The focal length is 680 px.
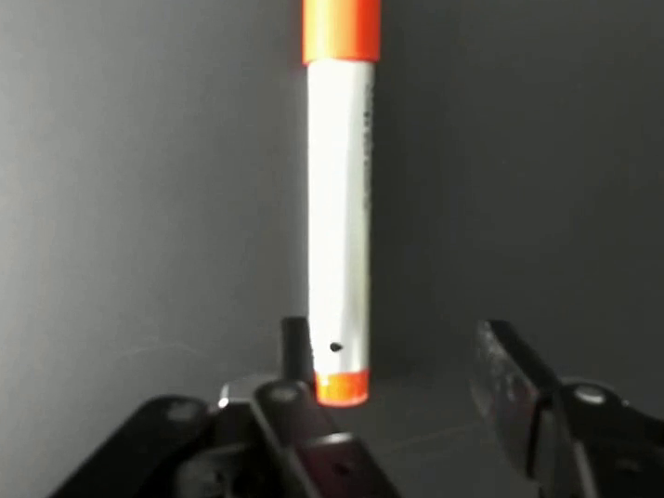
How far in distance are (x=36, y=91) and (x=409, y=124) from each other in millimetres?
102

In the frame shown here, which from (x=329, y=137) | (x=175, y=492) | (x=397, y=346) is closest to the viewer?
(x=175, y=492)

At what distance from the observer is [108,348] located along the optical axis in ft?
0.64

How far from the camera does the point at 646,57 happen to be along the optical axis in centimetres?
19.7

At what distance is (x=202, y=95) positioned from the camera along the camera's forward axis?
187 millimetres

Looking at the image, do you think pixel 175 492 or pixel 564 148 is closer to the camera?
pixel 175 492

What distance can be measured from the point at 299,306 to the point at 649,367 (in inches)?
4.20

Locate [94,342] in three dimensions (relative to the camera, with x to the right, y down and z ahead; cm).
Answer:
(-7.0, 2.7, 19.4)

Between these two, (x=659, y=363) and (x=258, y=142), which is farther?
(x=659, y=363)

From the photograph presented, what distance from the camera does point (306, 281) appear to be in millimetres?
197

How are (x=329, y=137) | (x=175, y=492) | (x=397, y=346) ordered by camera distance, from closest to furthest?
1. (x=175, y=492)
2. (x=329, y=137)
3. (x=397, y=346)

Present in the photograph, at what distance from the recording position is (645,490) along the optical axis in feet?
0.31

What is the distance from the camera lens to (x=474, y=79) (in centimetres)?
19.4

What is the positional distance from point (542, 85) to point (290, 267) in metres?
0.09

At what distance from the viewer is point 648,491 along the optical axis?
94mm

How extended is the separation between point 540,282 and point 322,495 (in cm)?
13.3

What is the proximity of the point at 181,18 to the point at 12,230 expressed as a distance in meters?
0.07

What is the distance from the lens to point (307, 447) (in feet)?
0.33

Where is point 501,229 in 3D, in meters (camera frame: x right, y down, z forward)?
(0.048, -0.006, 0.201)

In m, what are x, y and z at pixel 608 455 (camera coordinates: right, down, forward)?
(0.040, 0.030, 0.102)

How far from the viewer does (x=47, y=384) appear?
0.19m

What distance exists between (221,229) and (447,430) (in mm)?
91
